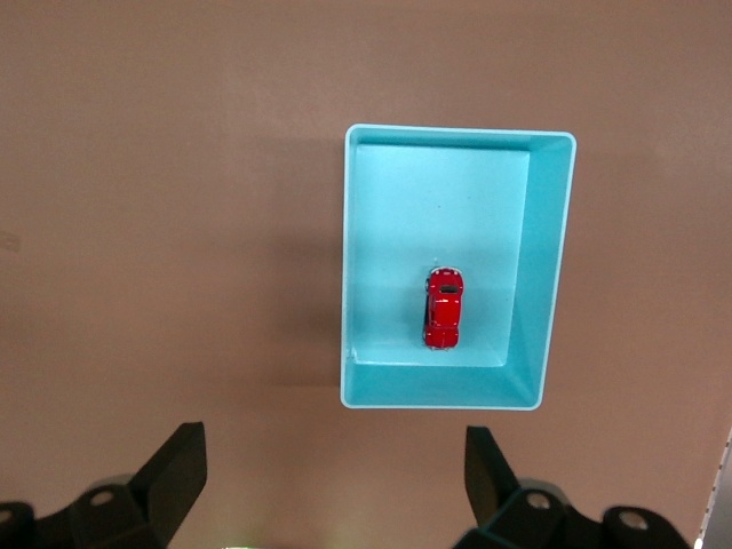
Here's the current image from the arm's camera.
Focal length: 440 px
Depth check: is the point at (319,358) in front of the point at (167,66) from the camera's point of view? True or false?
false
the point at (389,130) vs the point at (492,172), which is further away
the point at (492,172)
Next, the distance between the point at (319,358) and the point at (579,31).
52.5 centimeters
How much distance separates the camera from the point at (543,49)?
52.7 centimeters
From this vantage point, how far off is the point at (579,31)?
52.3 centimeters
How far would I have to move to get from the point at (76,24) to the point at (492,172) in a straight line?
52.2 centimeters
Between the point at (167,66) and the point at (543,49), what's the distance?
45.0 centimeters
